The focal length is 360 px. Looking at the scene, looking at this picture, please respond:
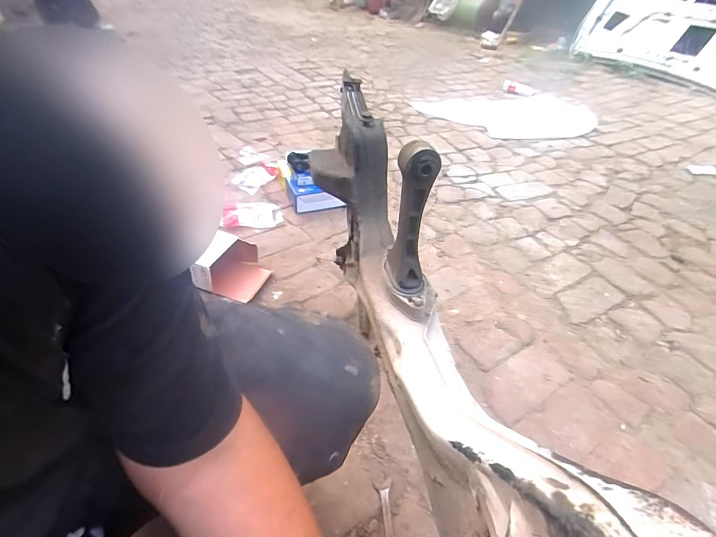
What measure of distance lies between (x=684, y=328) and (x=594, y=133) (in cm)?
112.5

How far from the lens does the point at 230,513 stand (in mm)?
285

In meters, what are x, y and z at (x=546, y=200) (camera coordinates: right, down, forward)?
(0.702, -0.252, 1.351)

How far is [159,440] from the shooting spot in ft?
0.842

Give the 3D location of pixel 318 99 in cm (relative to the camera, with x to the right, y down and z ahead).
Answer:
(-23.4, -100.5, 216.8)

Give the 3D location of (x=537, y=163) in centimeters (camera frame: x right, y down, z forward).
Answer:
(76.9, -44.9, 155.7)

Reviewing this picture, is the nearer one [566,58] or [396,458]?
[396,458]

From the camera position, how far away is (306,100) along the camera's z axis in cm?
216.0

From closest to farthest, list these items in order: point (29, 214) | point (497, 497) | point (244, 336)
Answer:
point (29, 214) < point (497, 497) < point (244, 336)

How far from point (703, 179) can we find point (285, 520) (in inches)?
74.92

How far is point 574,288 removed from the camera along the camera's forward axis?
3.381 feet

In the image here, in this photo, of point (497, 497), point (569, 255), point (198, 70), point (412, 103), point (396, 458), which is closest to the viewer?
point (497, 497)

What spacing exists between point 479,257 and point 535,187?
482 mm

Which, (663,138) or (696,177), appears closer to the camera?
(696,177)

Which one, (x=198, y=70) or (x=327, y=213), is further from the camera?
(x=198, y=70)

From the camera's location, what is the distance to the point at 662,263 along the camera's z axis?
3.589ft

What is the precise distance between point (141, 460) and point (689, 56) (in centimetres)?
298.0

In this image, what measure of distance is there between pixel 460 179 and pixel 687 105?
1.310m

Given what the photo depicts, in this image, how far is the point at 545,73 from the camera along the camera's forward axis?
2354 mm

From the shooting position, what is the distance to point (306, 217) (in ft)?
4.311

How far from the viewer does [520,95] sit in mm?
2123

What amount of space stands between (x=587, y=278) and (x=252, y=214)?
1.074m

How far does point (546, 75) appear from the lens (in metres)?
2.344
